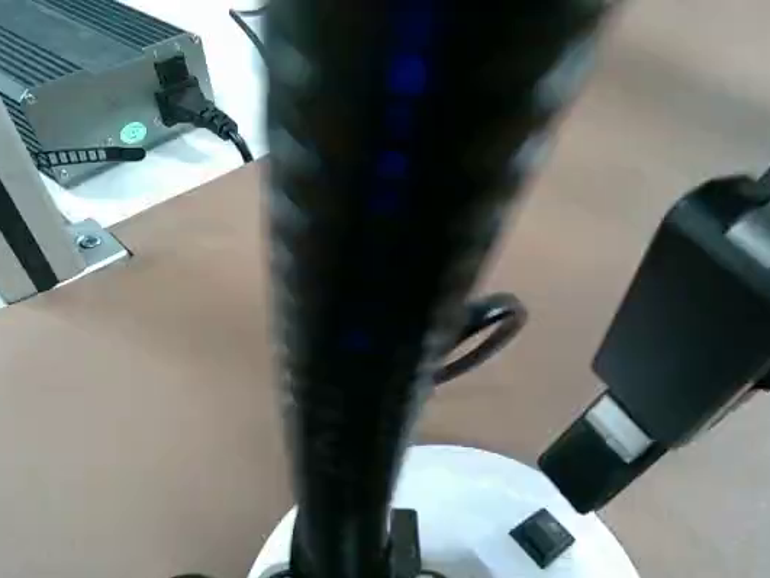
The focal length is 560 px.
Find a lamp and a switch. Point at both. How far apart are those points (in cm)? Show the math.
Lamp: pixel (451, 501), depth ~ 20.8 cm
Switch: pixel (541, 538), depth ~ 19.9 cm
Gap across the image ~ 3.3 cm
Depth gap = 20.8 - 19.9 = 0.9 cm
Distance = sqrt(gap across the image**2 + depth gap**2) = sqrt(3.3**2 + 0.9**2) = 3.4 cm
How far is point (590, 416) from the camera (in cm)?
13.9
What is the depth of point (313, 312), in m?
0.06
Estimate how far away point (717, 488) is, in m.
0.23
